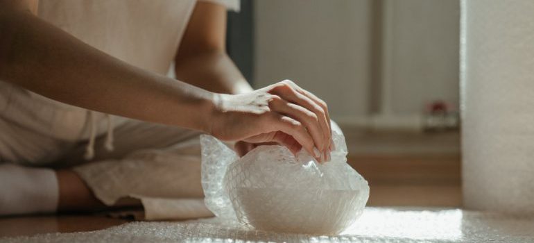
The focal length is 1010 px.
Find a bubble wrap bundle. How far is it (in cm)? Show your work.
Position in the image: (282, 188)
Edges: (202, 177), (367, 199)
Size in pixels = sqrt((367 - 202)**2 + (199 - 177)**2) = 166 px
Real size ~ 21.6 cm
Depth = focal length * real size / size in pixels = 1010 * 21.6 / 166 = 131.4 cm
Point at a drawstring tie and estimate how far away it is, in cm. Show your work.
Position in the image: (93, 135)
Edges: (91, 158), (106, 114)
Size in pixels = sqrt((106 - 91)**2 + (158 - 114)**2) = 46 px
Real size ~ 7.6 cm
Depth = focal length * real size / size in pixels = 1010 * 7.6 / 46 = 166.9 cm
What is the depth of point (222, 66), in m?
1.718
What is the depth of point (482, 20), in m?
1.696
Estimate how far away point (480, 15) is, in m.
1.699
